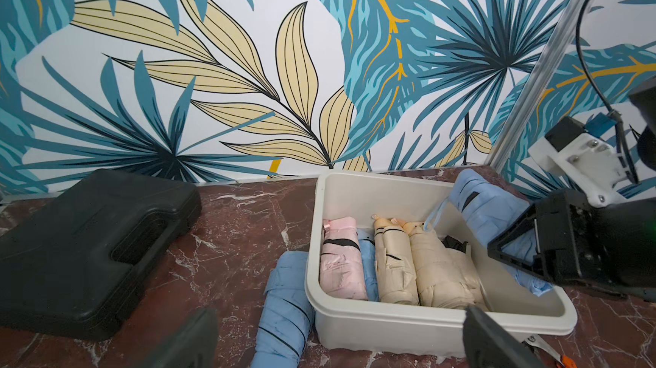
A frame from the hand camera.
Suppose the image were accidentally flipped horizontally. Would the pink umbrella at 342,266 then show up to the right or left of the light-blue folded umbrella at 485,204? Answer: right
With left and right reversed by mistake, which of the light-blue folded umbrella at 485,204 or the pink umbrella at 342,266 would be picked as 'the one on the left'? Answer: the light-blue folded umbrella
